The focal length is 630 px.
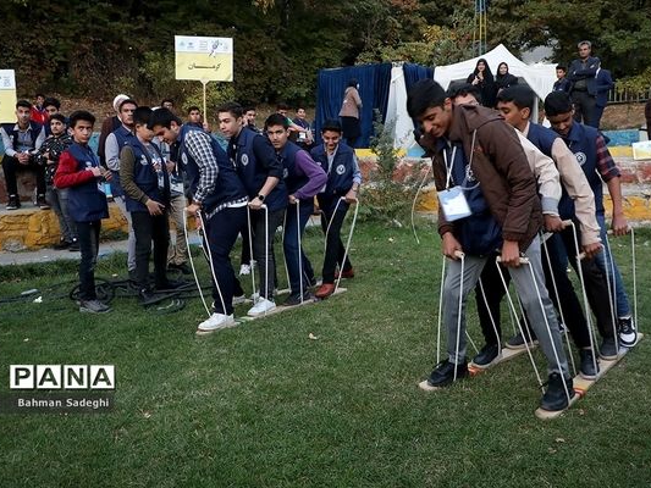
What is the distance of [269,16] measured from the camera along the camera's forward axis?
22314mm

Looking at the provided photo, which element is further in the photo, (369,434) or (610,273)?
(610,273)

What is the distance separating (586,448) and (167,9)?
20.5 metres

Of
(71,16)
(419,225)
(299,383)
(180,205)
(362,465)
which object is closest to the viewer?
(362,465)

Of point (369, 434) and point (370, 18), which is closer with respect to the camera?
point (369, 434)

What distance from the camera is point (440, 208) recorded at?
363cm

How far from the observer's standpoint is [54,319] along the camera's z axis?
19.1 ft

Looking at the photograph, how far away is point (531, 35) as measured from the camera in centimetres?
2477

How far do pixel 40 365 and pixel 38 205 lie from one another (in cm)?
512

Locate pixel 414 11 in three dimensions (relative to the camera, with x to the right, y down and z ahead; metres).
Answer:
(3.71, -9.70, 26.31)

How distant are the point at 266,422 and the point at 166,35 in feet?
61.5

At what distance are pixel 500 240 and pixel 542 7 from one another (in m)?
22.4

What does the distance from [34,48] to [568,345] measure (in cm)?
1741

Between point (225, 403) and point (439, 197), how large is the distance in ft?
5.89

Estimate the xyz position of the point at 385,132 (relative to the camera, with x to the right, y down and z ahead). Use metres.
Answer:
(0.96, -1.80, 10.15)

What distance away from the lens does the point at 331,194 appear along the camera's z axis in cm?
640

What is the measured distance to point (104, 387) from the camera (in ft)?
13.7

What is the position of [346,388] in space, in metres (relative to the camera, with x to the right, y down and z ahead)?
(0.13, 0.93, 4.04)

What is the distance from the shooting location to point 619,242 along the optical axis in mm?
8608

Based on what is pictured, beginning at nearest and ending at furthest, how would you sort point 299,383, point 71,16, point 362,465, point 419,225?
point 362,465 → point 299,383 → point 419,225 → point 71,16

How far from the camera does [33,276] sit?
7.63 metres

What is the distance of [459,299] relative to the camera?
3800 millimetres

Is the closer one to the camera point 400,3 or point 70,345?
point 70,345
